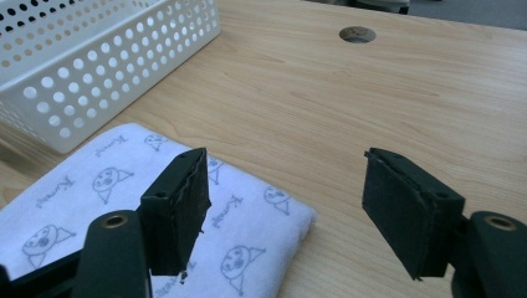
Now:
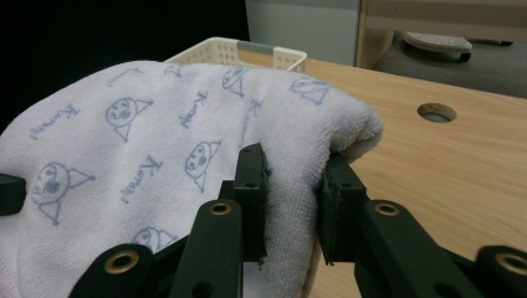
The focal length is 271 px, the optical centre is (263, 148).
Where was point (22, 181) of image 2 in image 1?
moved
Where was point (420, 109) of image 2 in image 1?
[342, 33]
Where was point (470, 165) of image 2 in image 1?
[383, 79]
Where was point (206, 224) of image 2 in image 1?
on the gripper
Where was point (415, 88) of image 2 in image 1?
[339, 14]
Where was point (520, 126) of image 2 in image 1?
[431, 42]
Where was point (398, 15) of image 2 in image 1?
out of view
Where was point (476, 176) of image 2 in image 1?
[388, 88]
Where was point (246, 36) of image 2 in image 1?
out of view
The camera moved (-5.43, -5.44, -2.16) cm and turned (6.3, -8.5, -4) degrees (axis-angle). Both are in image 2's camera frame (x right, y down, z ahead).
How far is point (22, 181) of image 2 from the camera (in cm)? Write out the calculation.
Match in image 1: it moved, so can't triangulate
Estimated depth ≈ 12.5 cm
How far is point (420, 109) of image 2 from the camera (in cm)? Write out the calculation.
Match in image 1: (342, 33)
Lens distortion: small
With the camera's turn undone = (342, 33) rotated by (-6.3, 8.5, 4) degrees = (391, 68)
Shift in y = 68 - 109 = -41 px
Pixels from centre = 68 - 148 = -80 px
Depth = (focal length · move down - pixels from centre · move ahead) / shift = (271 · (-5.44) - (-80) · (-2.16)) / (-41) = (-1474.24 - 172.8) / (-41) = -1647.04 / (-41) = 40.2 cm
